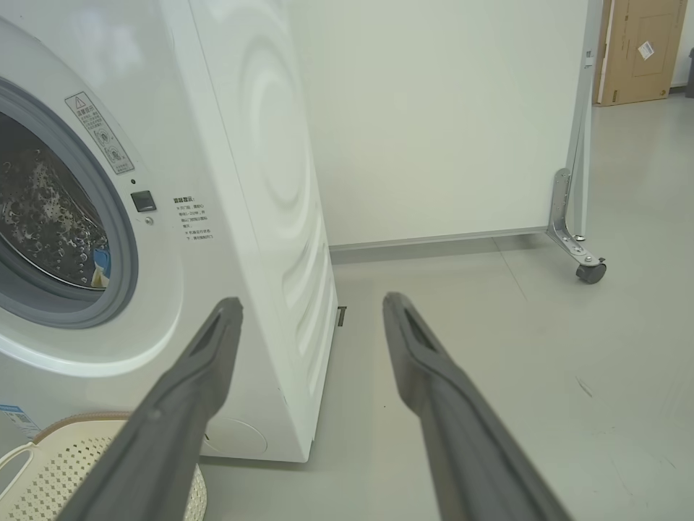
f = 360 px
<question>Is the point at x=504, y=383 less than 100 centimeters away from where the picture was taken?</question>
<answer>yes</answer>
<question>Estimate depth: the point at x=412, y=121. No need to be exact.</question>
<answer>approximately 87 centimeters</answer>
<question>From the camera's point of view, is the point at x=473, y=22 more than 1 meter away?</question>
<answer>no</answer>
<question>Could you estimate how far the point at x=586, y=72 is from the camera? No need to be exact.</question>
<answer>approximately 82 centimeters</answer>
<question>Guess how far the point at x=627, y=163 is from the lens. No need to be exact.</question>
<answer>approximately 146 centimeters</answer>
